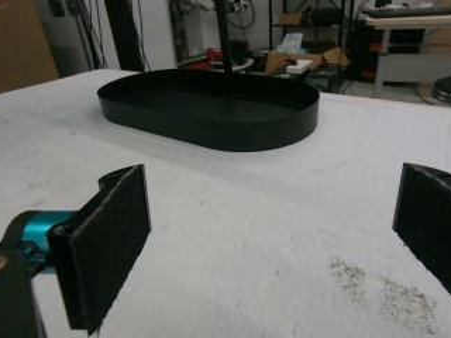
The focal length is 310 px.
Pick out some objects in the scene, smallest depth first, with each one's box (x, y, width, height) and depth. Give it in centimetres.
black oval tray: [97, 69, 223, 83], 40.2 cm
cardboard box: [265, 39, 83, 36], 264.4 cm
cardboard box: [278, 13, 31, 12], 286.8 cm

